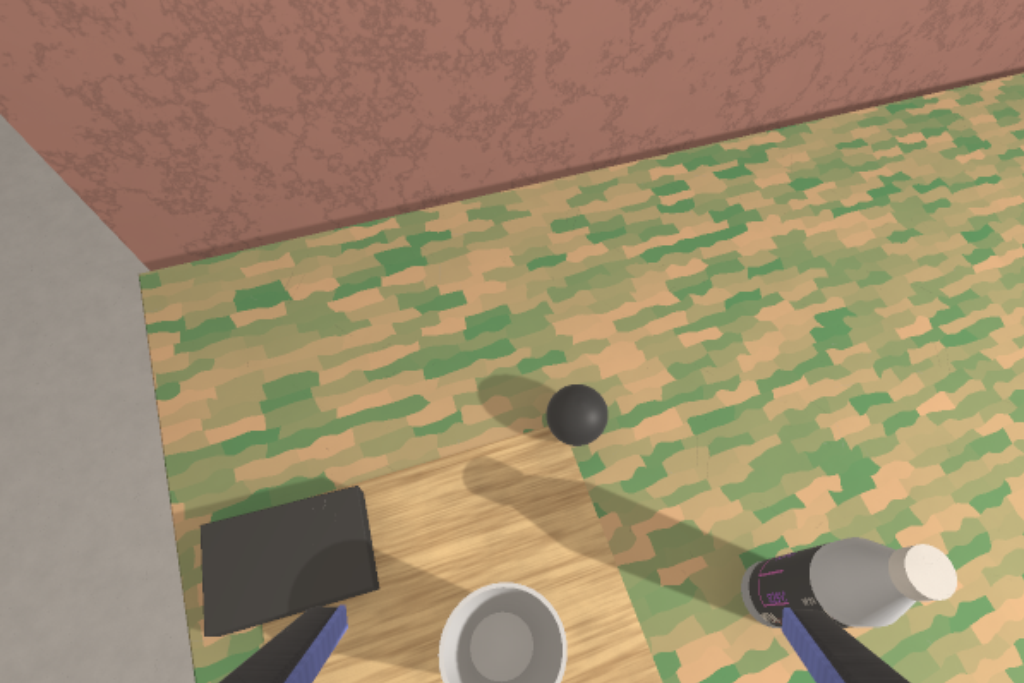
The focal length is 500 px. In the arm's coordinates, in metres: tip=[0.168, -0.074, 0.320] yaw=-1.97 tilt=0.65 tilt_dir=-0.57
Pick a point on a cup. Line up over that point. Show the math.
Cup: at (503, 652)
Where the gripper would land, going straight down: (512, 628)
Offset right in the image ≈ -0.006 m
Offset up in the image ≈ -0.019 m
Image right, in the arm's axes = (cos(yaw), sin(yaw)) = (cos(-1.97), sin(-1.97)) = (-0.389, -0.921)
Image up, in the arm's axes = (-sin(yaw), cos(yaw)) = (0.921, -0.389)
Move = offset right × image right + offset up × image up = -0.006 × (-0.389, -0.921) + (-0.019) × (0.921, -0.389) = (-0.015, 0.013) m
Target = tip + move = (0.168, -0.074) + (-0.015, 0.013) = (0.153, -0.061) m
Length of the move = √((-0.015)² + 0.013²) = 0.01985 m
Already lined up (within 0.02 m)? 0.01985 < 0.02, so yes
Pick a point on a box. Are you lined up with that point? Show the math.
Box: at (285, 560)
Where the gripper would land, going straight down: (512, 628)
Offset right in the image ≈ -0.178 m
Offset up in the image ≈ 0.047 m
Image right, in the arm's axes = (cos(yaw), sin(yaw)) = (cos(-1.97), sin(-1.97)) = (-0.389, -0.921)
Image up, in the arm's axes = (-sin(yaw), cos(yaw)) = (0.921, -0.389)
Move = offset right × image right + offset up × image up = -0.178 × (-0.389, -0.921) + 0.047 × (0.921, -0.389) = (0.113, 0.146) m
Target = tip + move = (0.168, -0.074) + (0.113, 0.146) = (0.281, 0.072) m
Length of the move = √(0.113² + 0.146²) = 0.185 m
Lined up (within 0.02 m)? 0.185 ≥ 0.02, so no
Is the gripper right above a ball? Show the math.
Ball: at (577, 414)
Where the gripper would land, going straight down: (512, 628)
Offset right in the image ≈ 0.048 m
Offset up in the image ≈ 0.168 m
Image right, in the arm's axes = (cos(yaw), sin(yaw)) = (cos(-1.97), sin(-1.97)) = (-0.389, -0.921)
Image up, in the arm's axes = (-sin(yaw), cos(yaw)) = (0.921, -0.389)
Move = offset right × image right + offset up × image up = 0.048 × (-0.389, -0.921) + 0.168 × (0.921, -0.389) = (0.136, -0.110) m
Target = tip + move = (0.168, -0.074) + (0.136, -0.110) = (0.304, -0.184) m
Length of the move = √(0.136² + (-0.110)²) = 0.175 m
Lined up (within 0.02 m)? 0.175 ≥ 0.02, so no
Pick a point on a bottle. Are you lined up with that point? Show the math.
Bottle: at (848, 582)
Where the gripper would land, going straight down: (512, 628)
Offset right in the image ≈ 0.205 m
Offset up in the image ≈ 0.026 m
Image right, in the arm's axes = (cos(yaw), sin(yaw)) = (cos(-1.97), sin(-1.97)) = (-0.389, -0.921)
Image up, in the arm's axes = (-sin(yaw), cos(yaw)) = (0.921, -0.389)
Move = offset right × image right + offset up × image up = 0.205 × (-0.389, -0.921) + 0.026 × (0.921, -0.389) = (-0.056, -0.199) m
Target = tip + move = (0.168, -0.074) + (-0.056, -0.199) = (0.112, -0.273) m
Length of the move = √((-0.056)² + (-0.199)²) = 0.207 m
Lined up (within 0.02 m)? 0.207 ≥ 0.02, so no
